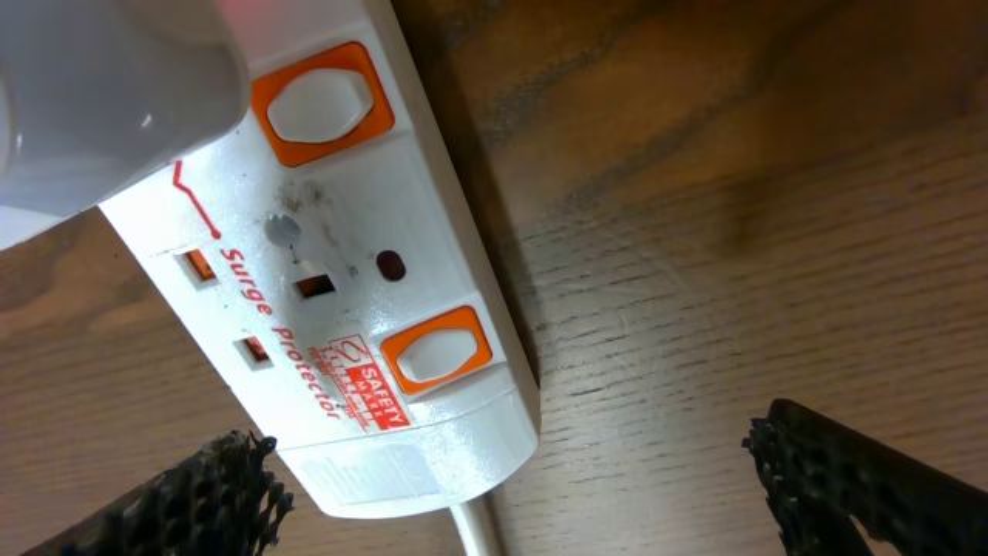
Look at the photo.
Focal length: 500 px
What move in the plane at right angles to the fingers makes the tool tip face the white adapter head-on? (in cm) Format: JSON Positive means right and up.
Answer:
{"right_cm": -3.6, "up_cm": 3.8}
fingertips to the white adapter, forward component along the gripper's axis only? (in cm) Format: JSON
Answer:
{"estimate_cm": 1.8}
